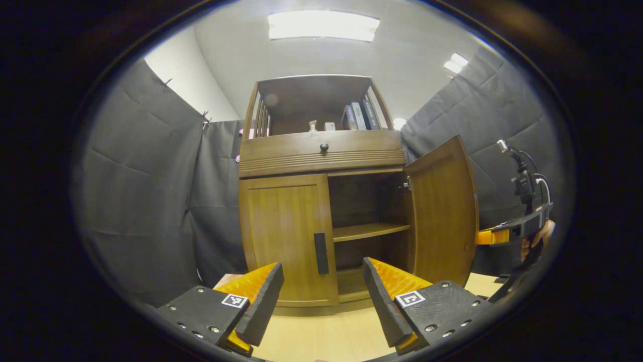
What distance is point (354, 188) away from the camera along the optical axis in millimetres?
880

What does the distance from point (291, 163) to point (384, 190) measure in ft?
1.571

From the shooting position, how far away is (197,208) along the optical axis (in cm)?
93.0

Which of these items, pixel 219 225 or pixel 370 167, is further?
pixel 219 225

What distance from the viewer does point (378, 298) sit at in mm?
81

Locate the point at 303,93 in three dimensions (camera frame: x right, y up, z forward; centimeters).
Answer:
(-10.3, 61.5, 82.4)

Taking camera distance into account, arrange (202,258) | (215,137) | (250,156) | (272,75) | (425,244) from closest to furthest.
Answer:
(425,244) < (250,156) < (202,258) < (215,137) < (272,75)

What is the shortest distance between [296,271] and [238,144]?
123.3 centimetres

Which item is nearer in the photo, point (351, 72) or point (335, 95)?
point (335, 95)

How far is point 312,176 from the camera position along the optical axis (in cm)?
52.5

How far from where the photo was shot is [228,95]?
2.072 m

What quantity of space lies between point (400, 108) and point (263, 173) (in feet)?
10.078

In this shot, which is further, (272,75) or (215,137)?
(272,75)

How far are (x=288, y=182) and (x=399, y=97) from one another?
2.955 meters

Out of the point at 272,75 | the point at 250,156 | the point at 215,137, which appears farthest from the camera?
the point at 272,75

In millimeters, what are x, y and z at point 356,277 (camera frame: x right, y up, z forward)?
(182, -525, 660)

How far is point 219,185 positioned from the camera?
1.065 metres

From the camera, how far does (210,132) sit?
1181 millimetres

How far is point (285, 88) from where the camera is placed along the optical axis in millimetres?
773

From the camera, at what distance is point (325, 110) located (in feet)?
3.203

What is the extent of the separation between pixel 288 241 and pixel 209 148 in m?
1.212

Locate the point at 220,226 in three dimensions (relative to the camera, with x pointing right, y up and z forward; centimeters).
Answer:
(-73.2, -35.3, 97.7)

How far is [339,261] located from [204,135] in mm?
1597
